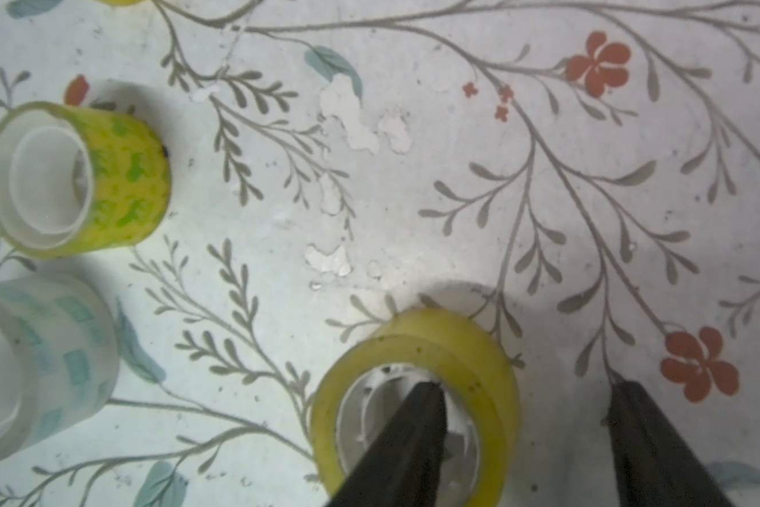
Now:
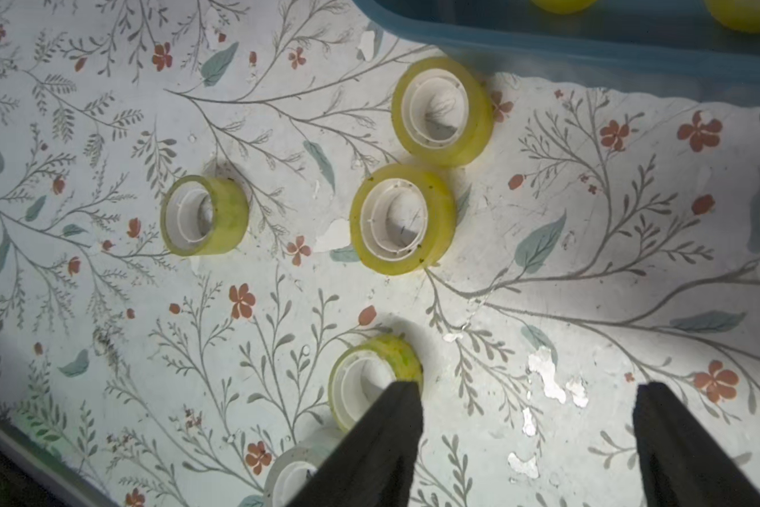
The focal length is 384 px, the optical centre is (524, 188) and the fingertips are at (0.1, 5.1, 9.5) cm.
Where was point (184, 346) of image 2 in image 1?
out of view
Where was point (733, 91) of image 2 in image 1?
out of view
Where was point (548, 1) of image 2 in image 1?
out of view
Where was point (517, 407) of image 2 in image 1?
[311, 176]
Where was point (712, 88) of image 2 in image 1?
out of view
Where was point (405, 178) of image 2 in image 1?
out of view
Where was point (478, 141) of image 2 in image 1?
out of view
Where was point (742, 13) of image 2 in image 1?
out of view
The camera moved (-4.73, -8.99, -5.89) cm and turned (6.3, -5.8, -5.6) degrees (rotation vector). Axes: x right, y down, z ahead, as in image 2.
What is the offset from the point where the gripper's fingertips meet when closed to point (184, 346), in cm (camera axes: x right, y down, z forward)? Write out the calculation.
In image 1: out of view, so can't triangulate
Depth ~ 22.8 cm
Right of the camera ~ -20.3 cm
Down from the camera ~ 8.8 cm
From the fingertips = (right, down, depth) - fingertips = (-20.3, 8.8, 22.8) - (0.1, 5.1, 9.5) = (-20.4, 3.7, 13.3) cm
Between the fingers? no
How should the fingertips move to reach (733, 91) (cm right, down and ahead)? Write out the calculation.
In image 1: out of view, so can't triangulate
Depth ~ 13.5 cm
Right of the camera ~ 7.3 cm
Down from the camera ~ -3.2 cm
From the fingertips = (right, down, depth) - fingertips = (7.3, -3.2, 13.5) - (0.1, 5.1, 9.5) = (7.2, -8.3, 4.0) cm
Between the fingers? no
